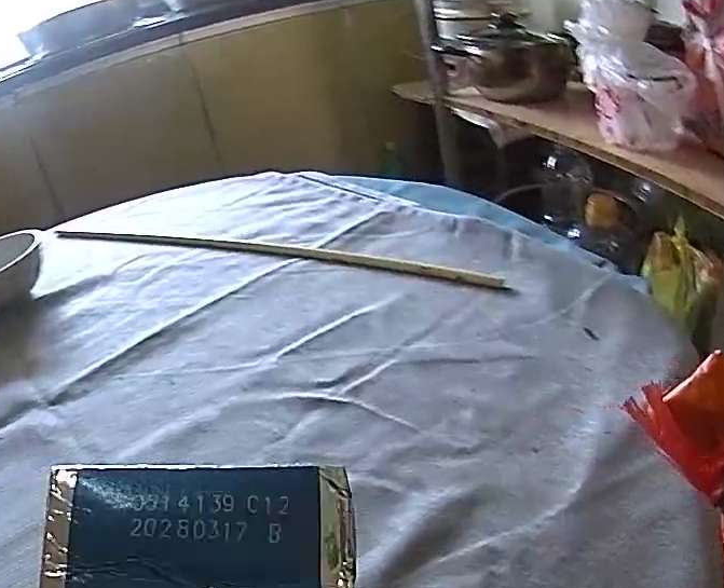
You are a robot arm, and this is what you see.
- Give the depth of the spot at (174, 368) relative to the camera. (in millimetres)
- roughly 477 mm
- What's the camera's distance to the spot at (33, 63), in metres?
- roughly 1.444 m
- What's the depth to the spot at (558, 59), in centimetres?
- roughly 103.9 cm
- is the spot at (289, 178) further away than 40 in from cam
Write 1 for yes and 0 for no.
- 0
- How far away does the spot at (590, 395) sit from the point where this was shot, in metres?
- roughly 0.394 m
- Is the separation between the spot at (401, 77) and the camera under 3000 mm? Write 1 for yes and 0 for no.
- 1
